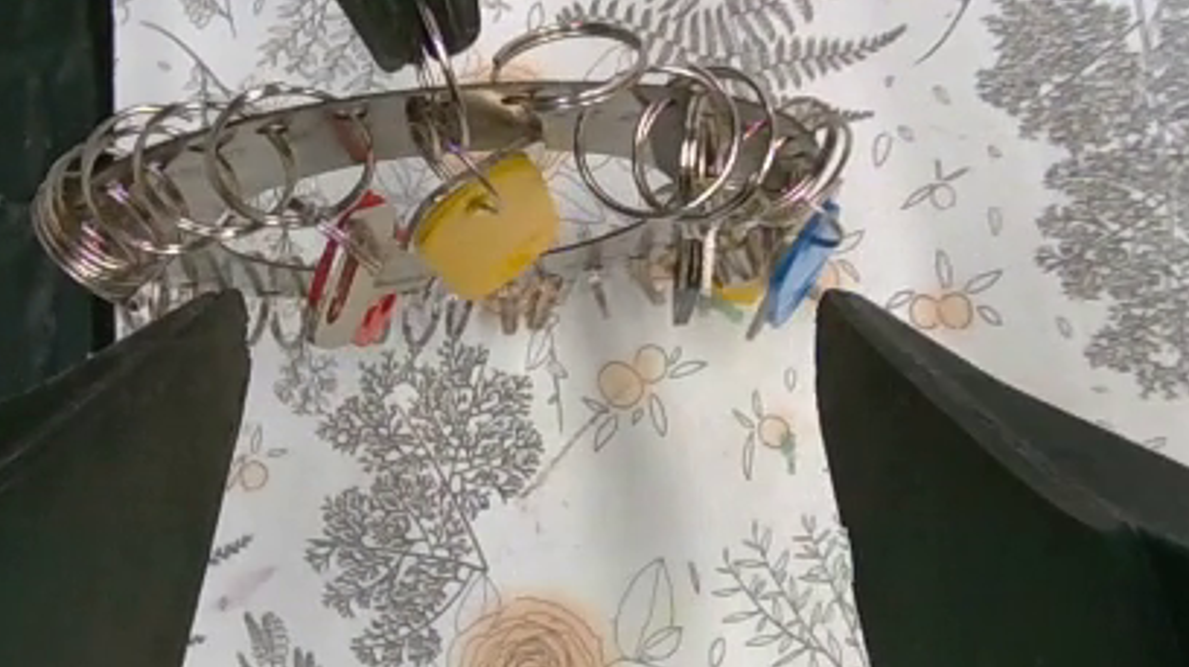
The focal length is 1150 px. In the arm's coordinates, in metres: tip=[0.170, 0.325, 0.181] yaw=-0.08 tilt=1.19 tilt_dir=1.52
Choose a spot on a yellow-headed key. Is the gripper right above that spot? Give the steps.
Yellow-headed key: at (476, 231)
Where the gripper would land: (576, 438)
Error right in the image ≈ -0.009 m
Error up in the image ≈ 0.017 m
Image right, in the arm's axes = (cos(yaw), sin(yaw)) = (cos(-0.08), sin(-0.08)) = (0.997, -0.080)
Image up, in the arm's axes = (-sin(yaw), cos(yaw)) = (0.080, 0.997)
Move = error right * image right + error up * image up = -0.009 * (0.997, -0.080) + 0.017 * (0.080, 0.997) = (-0.008, 0.018) m
New position = tip + move = (0.170, 0.325) + (-0.008, 0.018) = (0.162, 0.343) m
Length of the move = sqrt((-0.008)^2 + 0.018^2) = 0.01970 m
Lined up (within 0.02 m)? 0.01970 < 0.02, so yes
